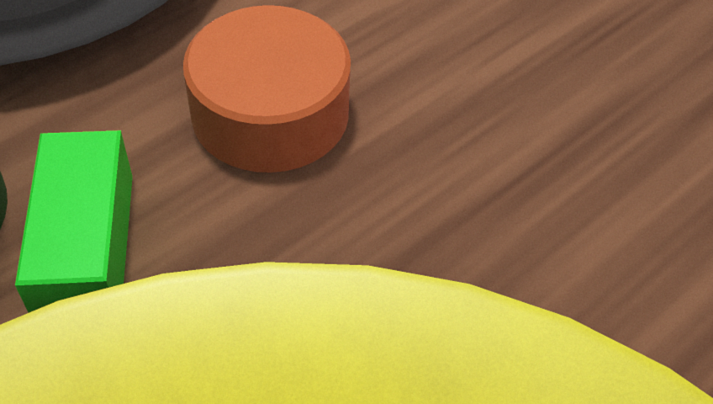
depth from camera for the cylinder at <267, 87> About 241 millimeters from the camera.
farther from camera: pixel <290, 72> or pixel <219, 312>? Pixel <290, 72> is the more distant one.
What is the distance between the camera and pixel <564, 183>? Close to 254 millimeters.
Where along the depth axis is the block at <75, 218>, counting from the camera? Depth: 217 millimeters.
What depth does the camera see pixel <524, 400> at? 196 millimeters from the camera.
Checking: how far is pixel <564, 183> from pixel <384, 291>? It comes to 76 millimeters.
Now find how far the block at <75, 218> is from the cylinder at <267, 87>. Roughly 59 millimeters in a straight line.
